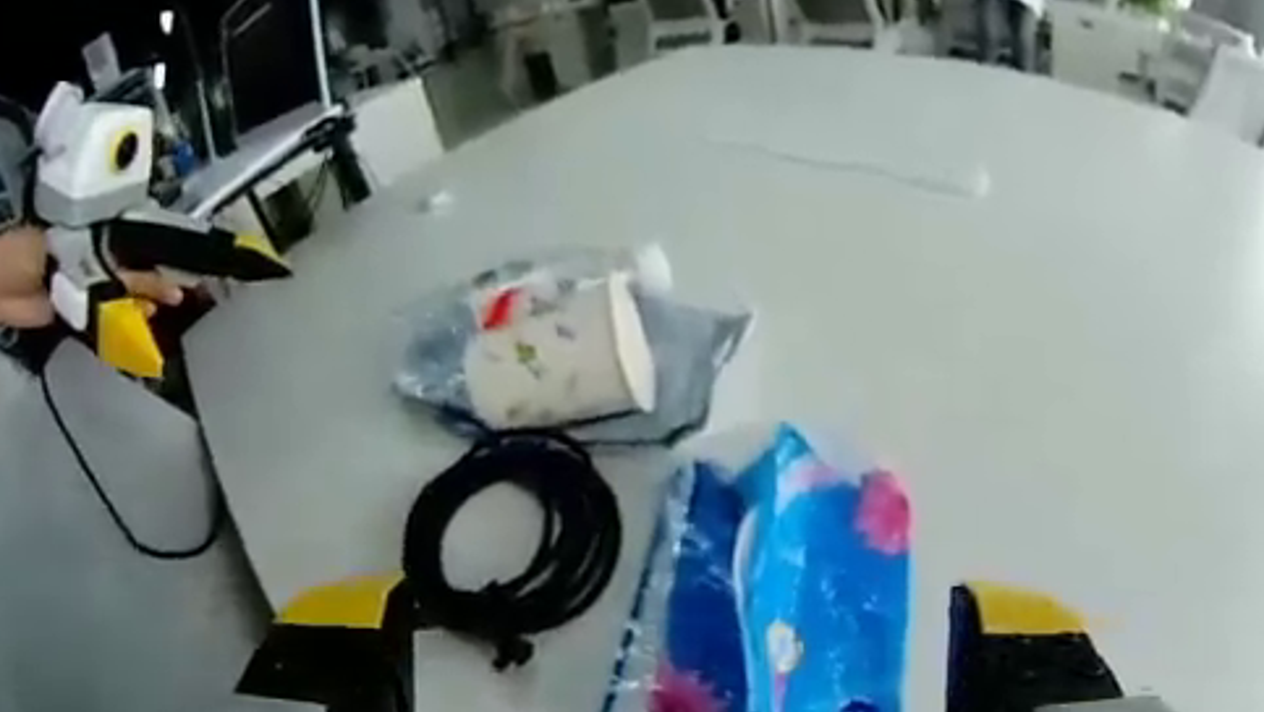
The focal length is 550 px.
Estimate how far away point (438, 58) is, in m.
4.418
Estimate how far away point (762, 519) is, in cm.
20.1
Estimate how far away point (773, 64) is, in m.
0.898
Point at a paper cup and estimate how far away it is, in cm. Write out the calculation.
Position in the image: (571, 362)
Edges: (539, 312), (575, 419)
Size in the image = √((575 - 539)² + (419 - 312)²) = 113 px
Actual size ≈ 5.3 cm
Distance = focal length × actual size / size in the image = 550 × 5.3 / 113 = 25.8 cm
